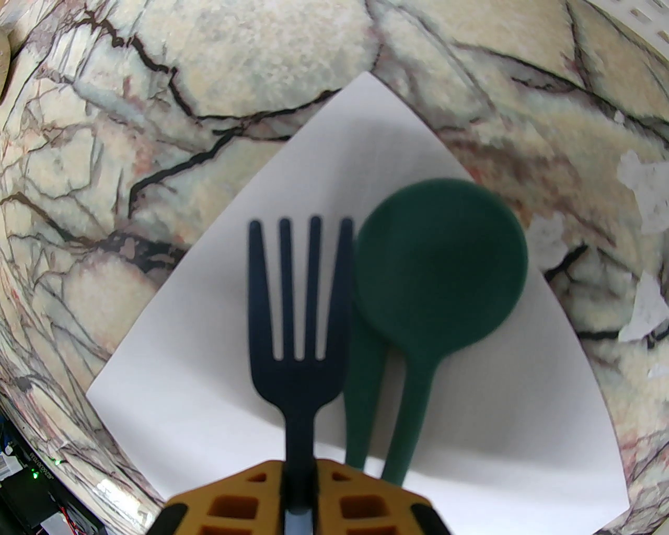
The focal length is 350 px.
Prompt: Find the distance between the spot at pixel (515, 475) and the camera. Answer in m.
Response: 0.082

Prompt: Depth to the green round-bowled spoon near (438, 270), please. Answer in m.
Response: 0.072

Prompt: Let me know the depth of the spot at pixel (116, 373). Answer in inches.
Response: 5.5

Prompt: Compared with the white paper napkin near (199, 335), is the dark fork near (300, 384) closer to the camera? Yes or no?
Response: yes

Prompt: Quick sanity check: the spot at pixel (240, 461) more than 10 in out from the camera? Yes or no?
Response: no

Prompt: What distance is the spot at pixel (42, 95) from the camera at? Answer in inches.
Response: 5.6

